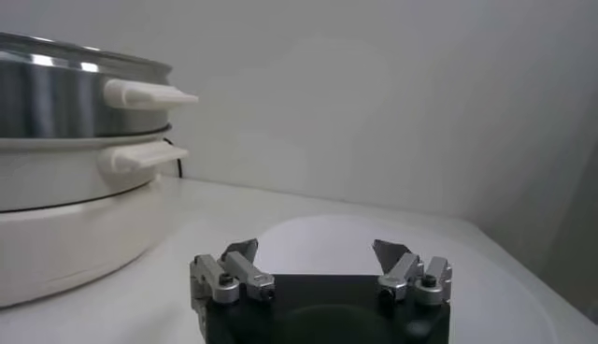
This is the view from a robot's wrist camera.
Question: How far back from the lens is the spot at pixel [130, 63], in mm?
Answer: 285 mm.

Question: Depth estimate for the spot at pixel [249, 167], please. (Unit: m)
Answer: 0.666 m.

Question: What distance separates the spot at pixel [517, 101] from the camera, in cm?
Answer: 58.7 cm.

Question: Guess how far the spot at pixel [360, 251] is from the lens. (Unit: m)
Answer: 0.433 m.

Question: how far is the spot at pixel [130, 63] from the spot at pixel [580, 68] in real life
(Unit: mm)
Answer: 738 mm.

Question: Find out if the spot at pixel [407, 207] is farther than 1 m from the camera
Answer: No.

